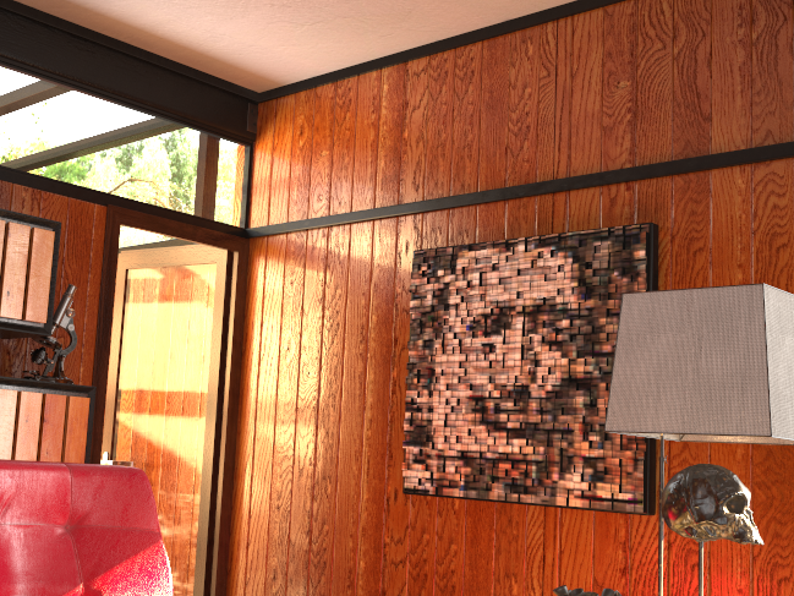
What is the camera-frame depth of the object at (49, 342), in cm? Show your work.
Edges: (70, 283), (57, 381)
True size parallel to the image plane ~ 34.1 cm
Size in the image = sqrt((70 - 57)**2 + (381 - 283)**2) = 99 px
Focal length ~ 1080 px
Depth = focal length * true size / size in the image = 1080 * 34.1 / 99 = 372.0 cm
